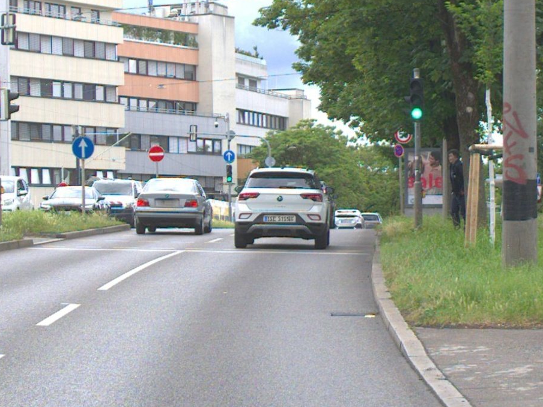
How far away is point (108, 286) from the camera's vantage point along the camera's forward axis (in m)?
25.7

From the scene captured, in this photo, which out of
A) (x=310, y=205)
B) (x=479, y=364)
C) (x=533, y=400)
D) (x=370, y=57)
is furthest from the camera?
(x=370, y=57)

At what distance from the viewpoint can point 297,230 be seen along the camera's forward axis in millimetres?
38532

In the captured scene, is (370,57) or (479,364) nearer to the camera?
(479,364)

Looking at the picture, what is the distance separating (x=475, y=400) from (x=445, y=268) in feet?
36.8

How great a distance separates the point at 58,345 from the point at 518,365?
3.89 meters

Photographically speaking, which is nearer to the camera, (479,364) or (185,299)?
(479,364)

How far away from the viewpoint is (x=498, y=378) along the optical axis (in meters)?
14.6

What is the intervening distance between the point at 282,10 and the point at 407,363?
98.9 feet

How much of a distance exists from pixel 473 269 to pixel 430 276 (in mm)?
518

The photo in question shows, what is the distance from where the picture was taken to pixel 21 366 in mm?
15267

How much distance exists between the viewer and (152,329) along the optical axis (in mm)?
18810

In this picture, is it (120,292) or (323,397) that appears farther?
(120,292)

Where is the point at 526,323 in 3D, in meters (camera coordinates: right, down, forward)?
(2.26, 1.05, 18.39)

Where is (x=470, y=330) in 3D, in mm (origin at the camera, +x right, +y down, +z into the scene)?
(1744, 1107, 18227)

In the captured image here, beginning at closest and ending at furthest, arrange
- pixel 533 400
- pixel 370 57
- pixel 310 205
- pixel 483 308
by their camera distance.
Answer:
pixel 533 400 < pixel 483 308 < pixel 310 205 < pixel 370 57

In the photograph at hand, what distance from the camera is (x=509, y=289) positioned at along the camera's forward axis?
63.9ft

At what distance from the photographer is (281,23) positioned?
45754 mm

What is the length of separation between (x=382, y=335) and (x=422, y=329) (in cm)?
65

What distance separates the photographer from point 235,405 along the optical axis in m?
13.1

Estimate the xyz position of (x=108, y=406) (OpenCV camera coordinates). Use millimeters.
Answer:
(-1021, 1260, 12853)

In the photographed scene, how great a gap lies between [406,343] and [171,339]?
206cm

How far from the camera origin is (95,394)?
1348cm
